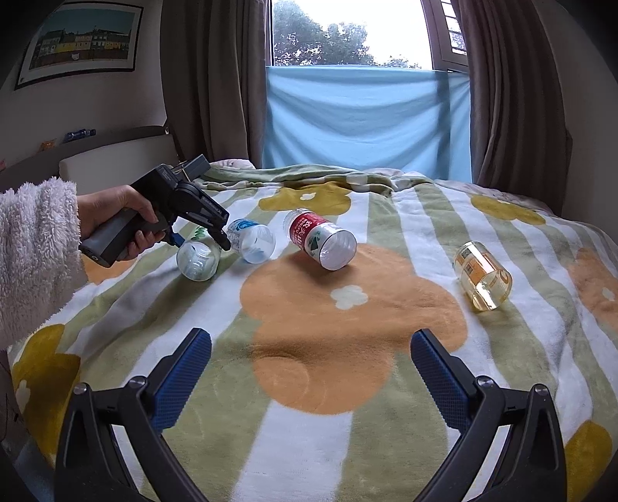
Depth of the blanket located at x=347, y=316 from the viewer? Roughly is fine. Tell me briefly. About 0.25 m from the camera.
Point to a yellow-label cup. x=482, y=276
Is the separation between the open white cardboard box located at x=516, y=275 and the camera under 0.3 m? I don't see the open white cardboard box anywhere in the frame.
